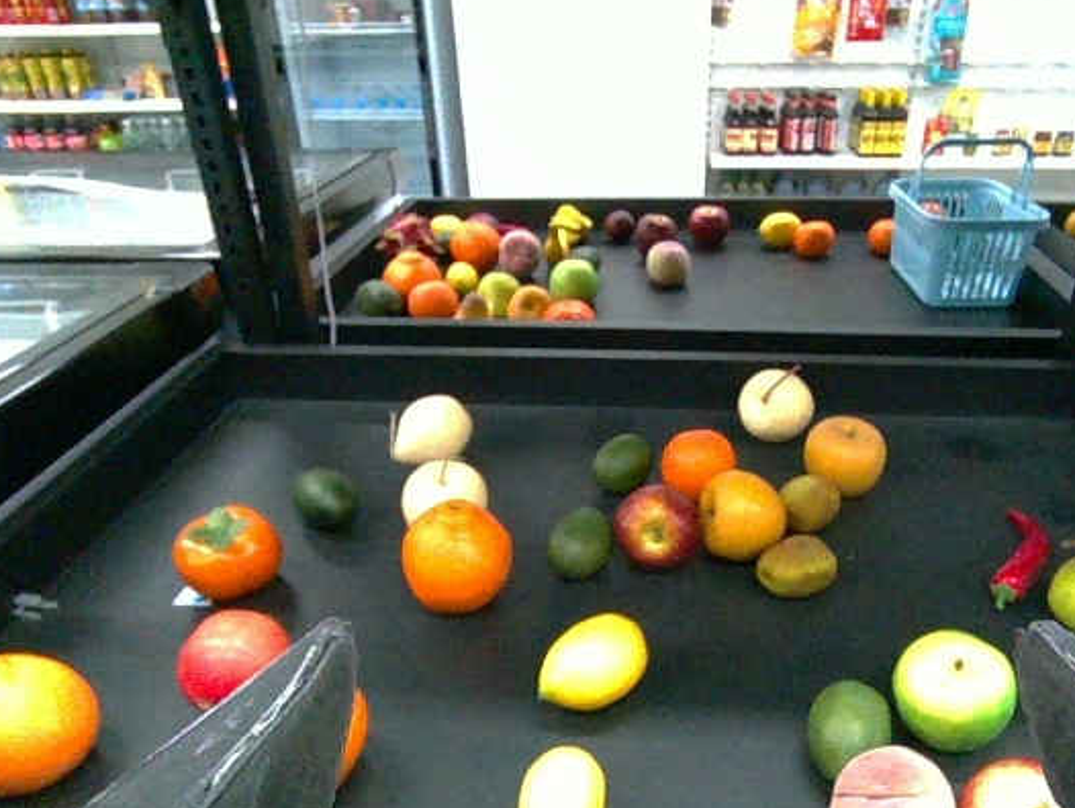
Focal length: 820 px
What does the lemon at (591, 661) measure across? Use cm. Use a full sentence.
For the lemon at (591, 661), the width is 6.4 centimetres.
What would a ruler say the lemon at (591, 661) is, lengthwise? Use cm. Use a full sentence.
The maximum extent of the lemon at (591, 661) is roughly 9.1 centimetres.
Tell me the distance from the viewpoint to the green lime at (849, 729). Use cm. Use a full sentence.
The z-distance from the camera to the green lime at (849, 729) is 55.8 centimetres.
